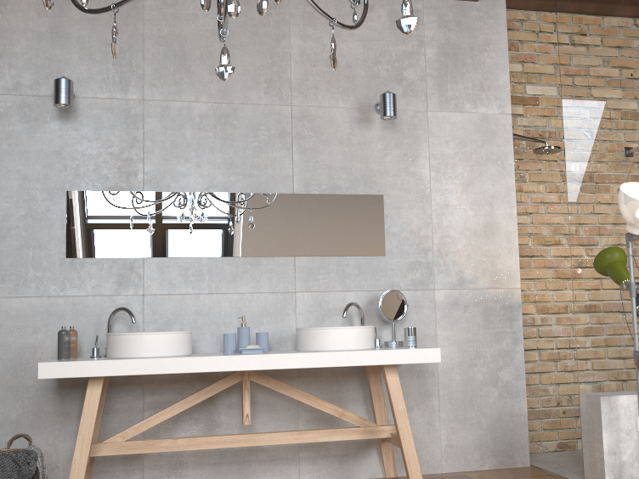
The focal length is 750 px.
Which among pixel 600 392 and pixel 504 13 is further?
pixel 504 13

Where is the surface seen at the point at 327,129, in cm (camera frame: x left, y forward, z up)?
(-5, 461, 67)

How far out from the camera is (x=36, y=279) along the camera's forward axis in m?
4.19

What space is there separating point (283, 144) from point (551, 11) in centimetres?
239

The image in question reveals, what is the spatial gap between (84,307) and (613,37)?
3.39m

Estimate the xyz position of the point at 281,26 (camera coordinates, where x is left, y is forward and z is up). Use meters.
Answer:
(0.23, 4.63, 1.30)

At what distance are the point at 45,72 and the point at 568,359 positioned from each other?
151 inches

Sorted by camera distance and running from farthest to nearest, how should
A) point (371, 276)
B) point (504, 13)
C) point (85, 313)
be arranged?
point (504, 13) > point (371, 276) > point (85, 313)

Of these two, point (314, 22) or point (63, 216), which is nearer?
point (63, 216)

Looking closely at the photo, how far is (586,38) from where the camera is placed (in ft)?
14.1

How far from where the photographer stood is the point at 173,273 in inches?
171

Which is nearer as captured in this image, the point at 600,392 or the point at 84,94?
the point at 600,392

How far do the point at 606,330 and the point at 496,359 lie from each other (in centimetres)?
76

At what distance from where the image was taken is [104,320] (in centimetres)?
423

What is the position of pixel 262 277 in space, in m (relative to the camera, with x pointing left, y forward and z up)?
(0.33, 4.42, -0.22)

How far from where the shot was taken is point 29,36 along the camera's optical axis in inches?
171

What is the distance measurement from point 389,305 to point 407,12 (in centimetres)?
240

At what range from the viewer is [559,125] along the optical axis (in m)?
5.38

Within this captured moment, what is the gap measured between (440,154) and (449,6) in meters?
0.98

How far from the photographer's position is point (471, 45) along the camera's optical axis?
15.9 ft

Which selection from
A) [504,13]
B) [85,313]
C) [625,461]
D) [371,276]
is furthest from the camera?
[504,13]

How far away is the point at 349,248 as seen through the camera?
14.9 ft

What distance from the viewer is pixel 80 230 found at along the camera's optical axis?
14.0 ft
